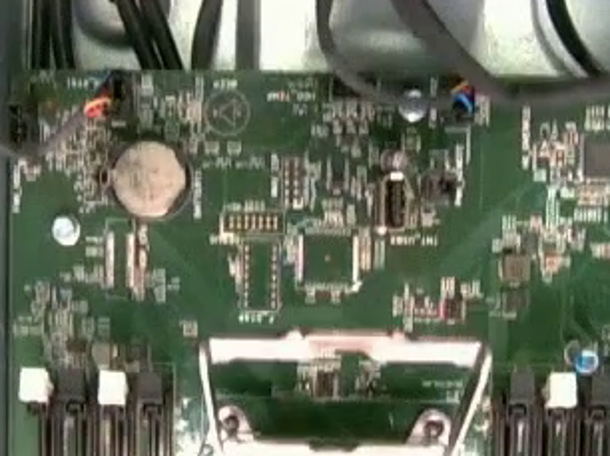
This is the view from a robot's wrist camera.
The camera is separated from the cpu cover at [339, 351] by 21.7 centimetres.
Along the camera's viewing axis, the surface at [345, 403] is 21.7 centimetres out.
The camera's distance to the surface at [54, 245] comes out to 21.6 centimetres.
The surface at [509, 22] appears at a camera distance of 23.1 centimetres.
